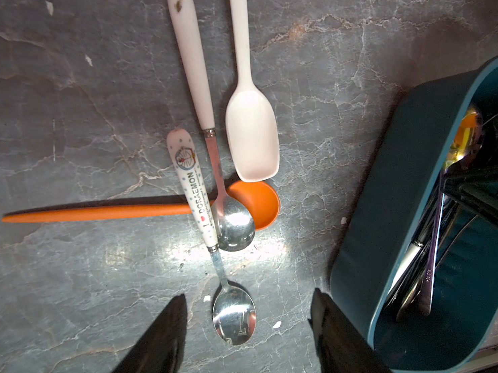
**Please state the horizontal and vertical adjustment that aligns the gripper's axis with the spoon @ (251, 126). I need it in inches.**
Right by 0.0 in, up by 1.8 in.

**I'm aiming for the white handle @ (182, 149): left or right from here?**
Left.

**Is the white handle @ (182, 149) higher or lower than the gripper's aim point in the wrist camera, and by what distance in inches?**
Up by 1.6 in.

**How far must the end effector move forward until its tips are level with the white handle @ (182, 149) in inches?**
2.7 in.

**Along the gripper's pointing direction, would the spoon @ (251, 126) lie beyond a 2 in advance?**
Yes.

